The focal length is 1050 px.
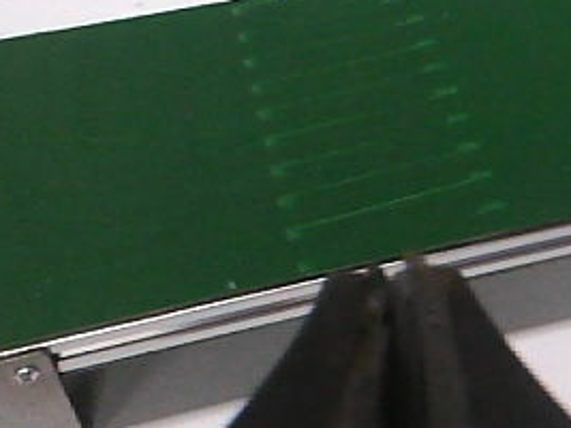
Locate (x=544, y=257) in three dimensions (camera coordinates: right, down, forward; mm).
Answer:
(95, 16, 384)

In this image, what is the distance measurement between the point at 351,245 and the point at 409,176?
0.121 feet

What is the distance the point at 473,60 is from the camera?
422mm

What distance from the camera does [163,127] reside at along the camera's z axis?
0.415 metres

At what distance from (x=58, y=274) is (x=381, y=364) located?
0.948 ft

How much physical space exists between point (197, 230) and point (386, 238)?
0.068 metres

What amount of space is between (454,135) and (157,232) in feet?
0.384

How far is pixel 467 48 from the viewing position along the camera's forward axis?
0.426 metres

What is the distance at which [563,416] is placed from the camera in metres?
0.086

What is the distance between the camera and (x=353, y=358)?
9.8 centimetres

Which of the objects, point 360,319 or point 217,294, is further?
point 217,294

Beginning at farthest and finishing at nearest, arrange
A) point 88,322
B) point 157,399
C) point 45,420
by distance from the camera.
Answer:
point 157,399 → point 45,420 → point 88,322

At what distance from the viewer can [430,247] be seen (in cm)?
37.2

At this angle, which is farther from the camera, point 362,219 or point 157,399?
point 157,399

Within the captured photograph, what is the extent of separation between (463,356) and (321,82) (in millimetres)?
332

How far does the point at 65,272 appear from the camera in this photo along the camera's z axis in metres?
0.379

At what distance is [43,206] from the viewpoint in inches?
15.63

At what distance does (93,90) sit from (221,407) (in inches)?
5.30

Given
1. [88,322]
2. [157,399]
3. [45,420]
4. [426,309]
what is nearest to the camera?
[426,309]

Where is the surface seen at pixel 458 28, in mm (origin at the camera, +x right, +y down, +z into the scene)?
(73, -78, 433)

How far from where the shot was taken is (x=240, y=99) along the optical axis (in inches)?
16.55

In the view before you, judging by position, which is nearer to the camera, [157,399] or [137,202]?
[137,202]

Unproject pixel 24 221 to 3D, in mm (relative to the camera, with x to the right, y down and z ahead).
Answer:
(-93, 2, 394)
